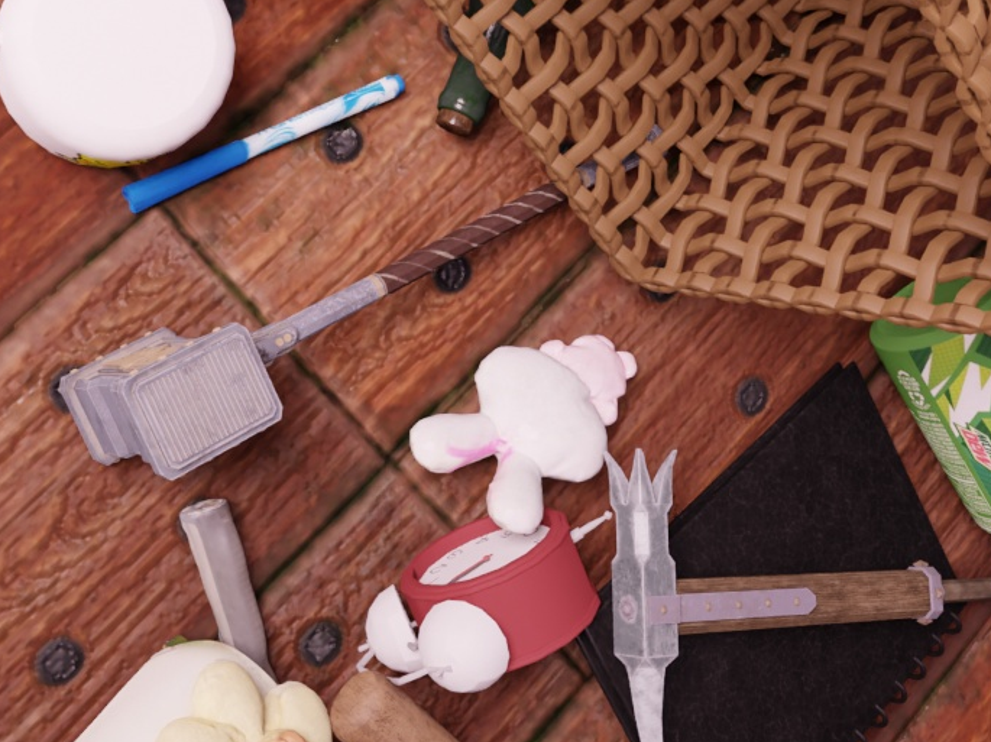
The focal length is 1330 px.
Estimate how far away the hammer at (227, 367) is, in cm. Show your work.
Opposite edges: (77, 428), (563, 199)
Physical span across the view ≈ 24.4 cm
Apparent span = √((563 − 77)² + (428 − 199)²) = 537 px
Distance = focal length × physical span ÷ apparent span = 1330 × 24.4 ÷ 537 = 60.4 cm
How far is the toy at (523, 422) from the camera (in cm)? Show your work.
Opposite edges: (485, 506), (637, 363)
Physical span across the view ≈ 9.9 cm
Apparent span = √((637 − 485)² + (506 − 363)²) = 209 px
Distance = focal length × physical span ÷ apparent span = 1330 × 9.9 ÷ 209 = 63.0 cm
